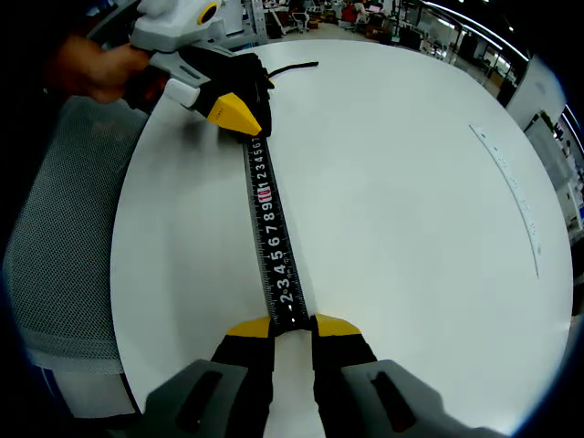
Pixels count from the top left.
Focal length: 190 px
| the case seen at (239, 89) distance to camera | 0.138 metres. |
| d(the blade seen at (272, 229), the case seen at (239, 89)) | 0.130 metres. |
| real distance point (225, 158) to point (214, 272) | 0.114 metres. |
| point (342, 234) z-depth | 0.143 metres. |
